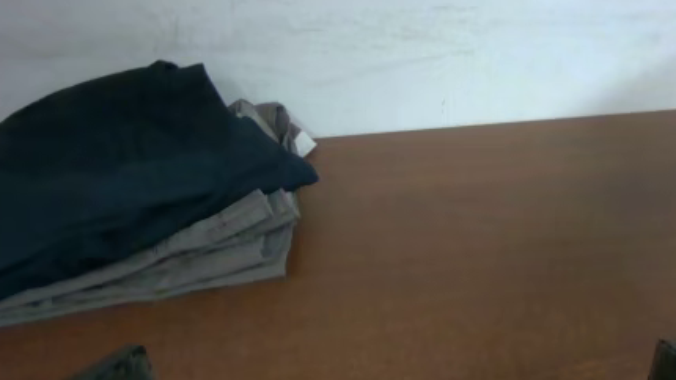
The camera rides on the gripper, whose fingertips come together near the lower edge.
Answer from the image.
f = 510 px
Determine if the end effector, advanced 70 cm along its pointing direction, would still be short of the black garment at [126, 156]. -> no
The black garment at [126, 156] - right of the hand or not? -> no
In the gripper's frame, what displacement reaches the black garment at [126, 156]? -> left 25.2 cm, down 10.2 cm, forward 35.1 cm
